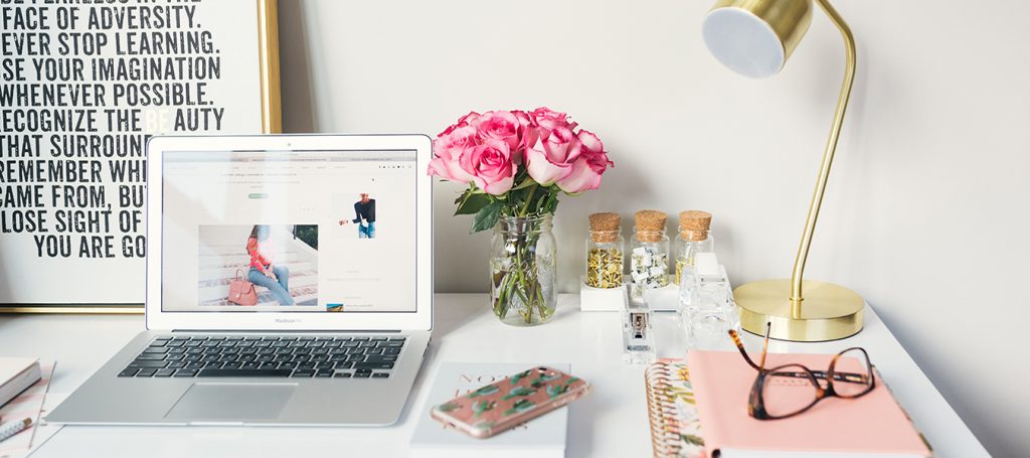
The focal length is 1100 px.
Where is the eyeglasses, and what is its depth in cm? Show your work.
Pixel: (804, 383)
Opposite edges: (751, 387), (874, 375)
Apparent size = √((874 − 751)² + (387 − 375)²) = 124 px
Actual size ≈ 11.0 cm
Depth = focal length × actual size / apparent size = 1100 × 11.0 / 124 = 97.6 cm
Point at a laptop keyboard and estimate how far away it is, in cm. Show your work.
Pixel: (267, 358)
Opposite edges: (119, 372), (398, 354)
Apparent size = √((398 − 119)² + (372 − 354)²) = 280 px
Actual size ≈ 28.5 cm
Depth = focal length × actual size / apparent size = 1100 × 28.5 / 280 = 112.0 cm
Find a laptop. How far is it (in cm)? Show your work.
Pixel: (275, 284)
Opposite edges: (68, 423), (430, 157)
Apparent size = √((430 − 68)² + (423 − 157)²) = 449 px
Actual size ≈ 48.6 cm
Depth = focal length × actual size / apparent size = 1100 × 48.6 / 449 = 119.1 cm
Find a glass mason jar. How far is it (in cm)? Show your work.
Pixel: (523, 271)
Opposite edges: (523, 217), (523, 325)
Apparent size = 325 − 217 = 108 px
Actual size ≈ 11.9 cm
Depth = focal length × actual size / apparent size = 1100 × 11.9 / 108 = 121.2 cm
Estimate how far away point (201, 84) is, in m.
1.281
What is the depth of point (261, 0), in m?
1.263
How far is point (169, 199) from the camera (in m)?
1.204
